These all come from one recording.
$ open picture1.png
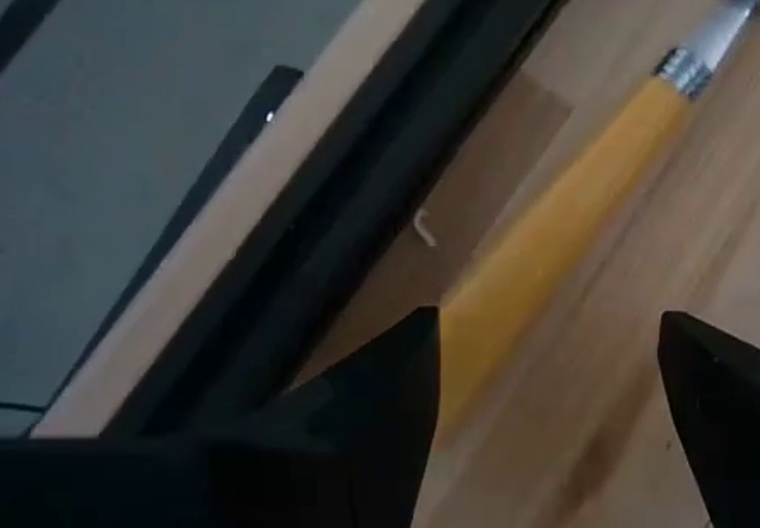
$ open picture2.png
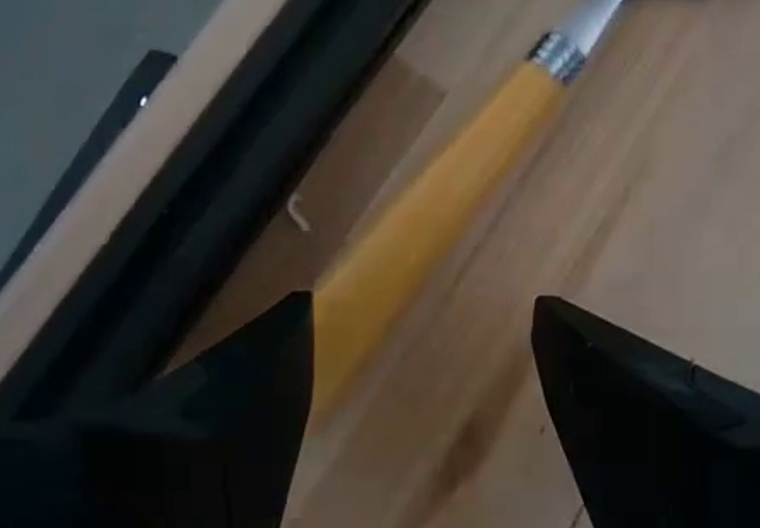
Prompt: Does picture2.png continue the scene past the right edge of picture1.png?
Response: Yes

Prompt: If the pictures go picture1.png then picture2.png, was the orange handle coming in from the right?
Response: Yes

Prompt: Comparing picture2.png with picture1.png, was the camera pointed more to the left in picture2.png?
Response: No

